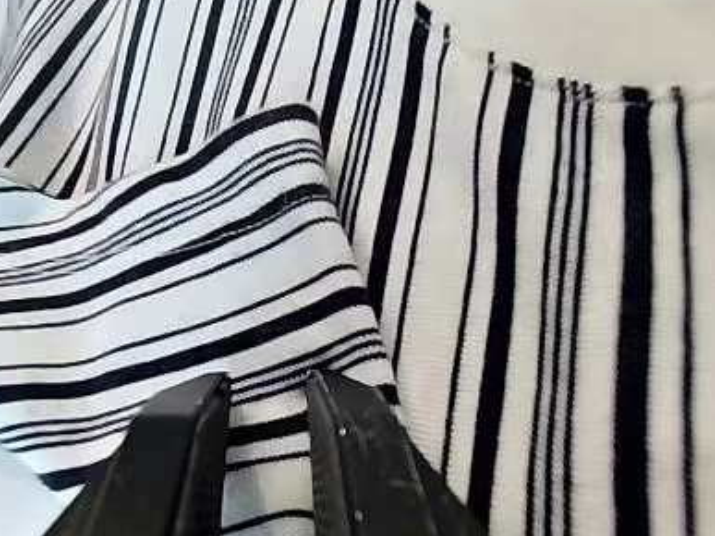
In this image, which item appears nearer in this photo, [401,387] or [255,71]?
[401,387]

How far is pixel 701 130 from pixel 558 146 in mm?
22

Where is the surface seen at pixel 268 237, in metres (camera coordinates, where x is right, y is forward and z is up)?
(-0.018, 0.112, 0.006)

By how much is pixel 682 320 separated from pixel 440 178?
0.051 metres

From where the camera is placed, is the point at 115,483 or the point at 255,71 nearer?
the point at 115,483

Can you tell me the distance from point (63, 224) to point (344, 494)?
0.102 m

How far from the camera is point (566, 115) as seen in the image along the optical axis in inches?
4.63

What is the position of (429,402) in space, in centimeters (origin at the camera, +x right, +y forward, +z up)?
(1.3, 9.8, -2.4)

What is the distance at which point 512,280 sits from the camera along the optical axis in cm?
10.7

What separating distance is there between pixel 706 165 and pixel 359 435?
2.94 inches

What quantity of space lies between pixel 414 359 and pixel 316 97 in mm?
74

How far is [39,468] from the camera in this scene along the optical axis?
10.3 centimetres

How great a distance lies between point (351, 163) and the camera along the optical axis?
13.1 cm

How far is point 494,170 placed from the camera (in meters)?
0.118

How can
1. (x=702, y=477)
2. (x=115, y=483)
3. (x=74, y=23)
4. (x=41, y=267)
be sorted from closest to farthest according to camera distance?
(x=115, y=483) → (x=702, y=477) → (x=41, y=267) → (x=74, y=23)

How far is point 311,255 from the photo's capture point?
107mm

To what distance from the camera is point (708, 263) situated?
0.316 ft

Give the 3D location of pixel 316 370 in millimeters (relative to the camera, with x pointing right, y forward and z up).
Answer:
(-7, 98, -18)

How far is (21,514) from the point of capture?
11.2cm

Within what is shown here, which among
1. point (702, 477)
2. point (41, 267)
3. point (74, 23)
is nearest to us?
point (702, 477)

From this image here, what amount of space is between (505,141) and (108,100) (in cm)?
11.6

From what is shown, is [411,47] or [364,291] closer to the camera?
[364,291]

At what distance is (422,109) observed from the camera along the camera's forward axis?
0.131 meters
